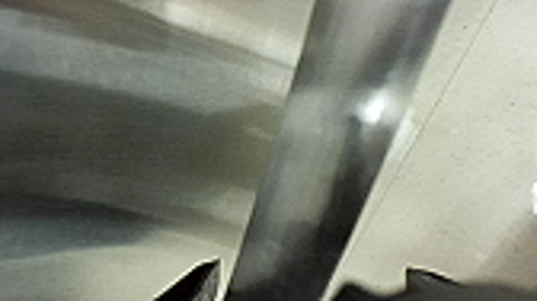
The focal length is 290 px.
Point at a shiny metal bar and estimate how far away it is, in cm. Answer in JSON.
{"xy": [372, 33], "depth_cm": 8.3}
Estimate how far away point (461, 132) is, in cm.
68.9
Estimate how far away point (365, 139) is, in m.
0.09
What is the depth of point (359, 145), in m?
0.09
